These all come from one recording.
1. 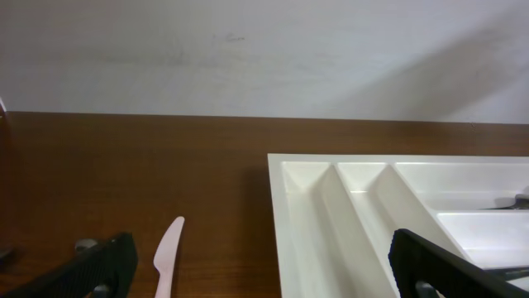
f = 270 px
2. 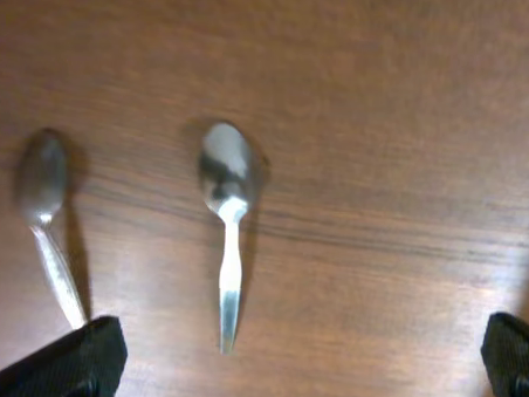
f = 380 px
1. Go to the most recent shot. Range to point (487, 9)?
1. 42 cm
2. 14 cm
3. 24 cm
2
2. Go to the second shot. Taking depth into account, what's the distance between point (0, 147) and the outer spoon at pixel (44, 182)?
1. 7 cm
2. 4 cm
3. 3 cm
3
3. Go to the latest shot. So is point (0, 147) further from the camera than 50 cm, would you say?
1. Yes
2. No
2
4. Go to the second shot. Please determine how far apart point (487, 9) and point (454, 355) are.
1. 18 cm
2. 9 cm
1
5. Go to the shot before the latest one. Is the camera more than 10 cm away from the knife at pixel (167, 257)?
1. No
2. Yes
2
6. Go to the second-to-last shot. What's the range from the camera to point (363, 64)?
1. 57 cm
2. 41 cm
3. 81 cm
1
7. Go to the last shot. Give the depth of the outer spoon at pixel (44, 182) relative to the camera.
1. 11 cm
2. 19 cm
2
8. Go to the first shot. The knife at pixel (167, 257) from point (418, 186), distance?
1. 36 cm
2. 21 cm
1
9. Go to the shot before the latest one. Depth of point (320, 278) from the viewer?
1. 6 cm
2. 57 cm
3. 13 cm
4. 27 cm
4
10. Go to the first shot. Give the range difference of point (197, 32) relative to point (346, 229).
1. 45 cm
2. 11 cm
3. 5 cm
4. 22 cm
4
